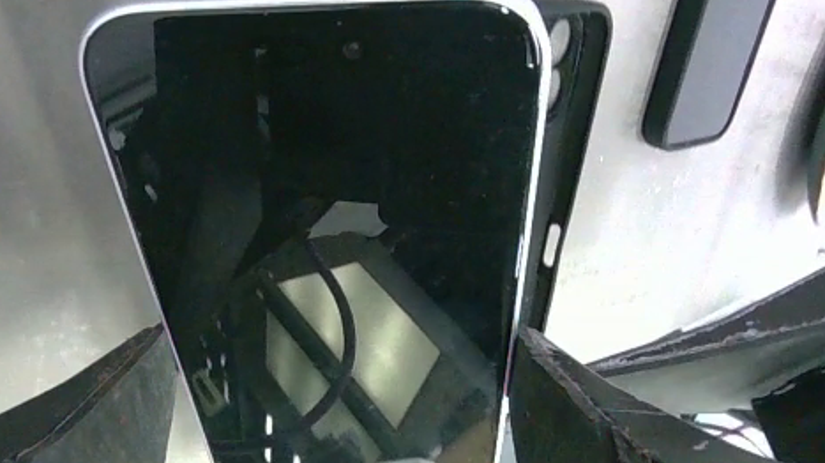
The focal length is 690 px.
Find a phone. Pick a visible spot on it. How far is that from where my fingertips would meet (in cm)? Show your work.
Where the fingertips would meet: pixel (340, 346), depth ≈ 14.9 cm
Phone: pixel (324, 149), depth ≈ 11.1 cm
Forward = object depth - fingertip depth = 11.1 - 14.9 = -3.8 cm
Right of the fingertips ≈ -0.3 cm
Down from the fingertips ≈ -3.6 cm
Total distance = √(forward² + right² + down²) = √((-3.8)² + (-0.3)² + (-3.6)²) = 5.2 cm
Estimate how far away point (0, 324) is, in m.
0.149
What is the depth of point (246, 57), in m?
0.101
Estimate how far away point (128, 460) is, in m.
0.114
